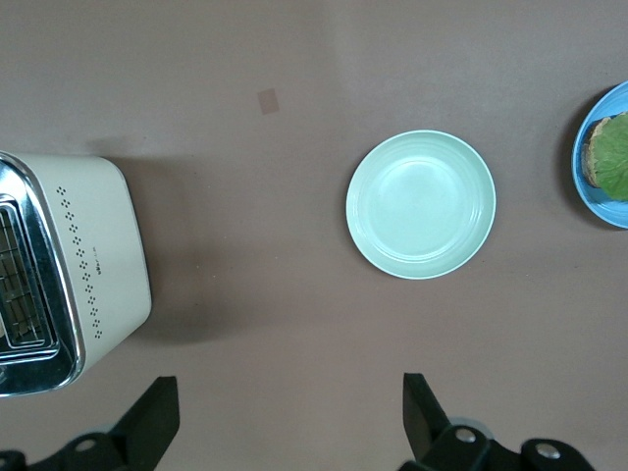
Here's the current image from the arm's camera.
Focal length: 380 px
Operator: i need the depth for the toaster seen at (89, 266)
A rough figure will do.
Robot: 41 centimetres.
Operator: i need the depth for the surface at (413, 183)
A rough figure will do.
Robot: 52 centimetres.
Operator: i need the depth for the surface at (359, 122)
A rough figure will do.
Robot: 51 centimetres.
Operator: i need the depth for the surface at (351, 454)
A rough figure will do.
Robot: 60 centimetres.
